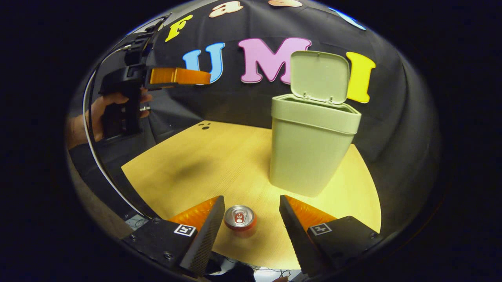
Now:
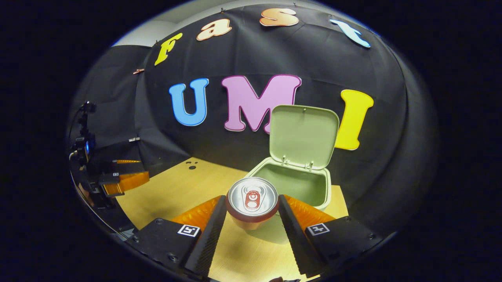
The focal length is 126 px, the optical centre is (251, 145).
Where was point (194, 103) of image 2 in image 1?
[210, 63]
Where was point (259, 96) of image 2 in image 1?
[274, 52]
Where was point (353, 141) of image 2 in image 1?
[364, 94]
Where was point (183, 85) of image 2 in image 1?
[198, 51]
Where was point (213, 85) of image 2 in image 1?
[229, 47]
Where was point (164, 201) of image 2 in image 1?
[177, 159]
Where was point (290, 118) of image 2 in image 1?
[306, 61]
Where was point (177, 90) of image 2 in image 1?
[192, 56]
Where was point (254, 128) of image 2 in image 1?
[270, 79]
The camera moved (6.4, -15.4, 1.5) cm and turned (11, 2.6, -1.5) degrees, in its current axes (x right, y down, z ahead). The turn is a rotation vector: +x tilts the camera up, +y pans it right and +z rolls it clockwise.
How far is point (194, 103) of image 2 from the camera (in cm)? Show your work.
Match in image 1: (210, 63)
Lens distortion: too large to triangulate
Depth ≈ 59.6 cm
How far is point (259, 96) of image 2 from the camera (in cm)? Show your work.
Match in image 1: (274, 52)
Lens distortion: too large to triangulate
Depth ≈ 48.8 cm
